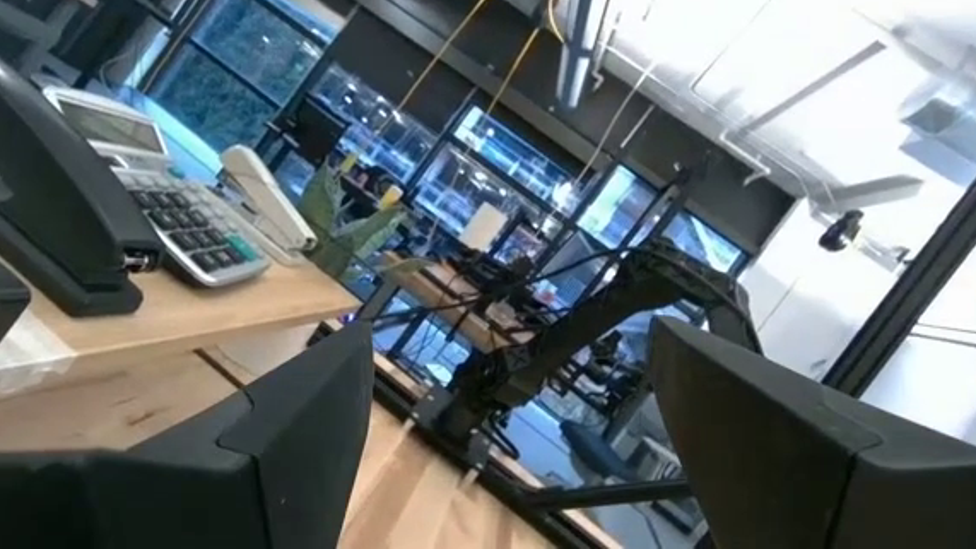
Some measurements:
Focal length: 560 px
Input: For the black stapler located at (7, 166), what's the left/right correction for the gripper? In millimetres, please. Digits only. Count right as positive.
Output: -207
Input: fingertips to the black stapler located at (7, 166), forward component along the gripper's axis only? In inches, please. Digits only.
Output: 5.4
